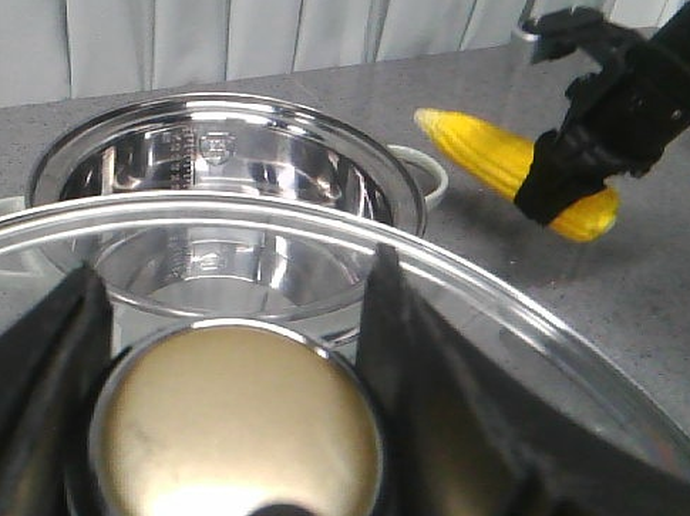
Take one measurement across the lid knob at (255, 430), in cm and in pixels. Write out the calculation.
Real size ≈ 3.9 cm
Edge pixels: (88, 430), (383, 430)
Apparent size = 383 - 88 = 295 px
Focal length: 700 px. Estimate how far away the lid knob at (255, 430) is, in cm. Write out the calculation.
Depth = focal length × real size / apparent size = 700 × 3.9 / 295 = 9.3 cm
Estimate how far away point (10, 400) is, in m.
0.08
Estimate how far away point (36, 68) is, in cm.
74.9
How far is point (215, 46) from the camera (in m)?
0.83
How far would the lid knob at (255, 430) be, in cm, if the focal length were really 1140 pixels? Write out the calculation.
Depth = focal length × real size / apparent size = 1140 × 3.9 / 295 = 15.1 cm
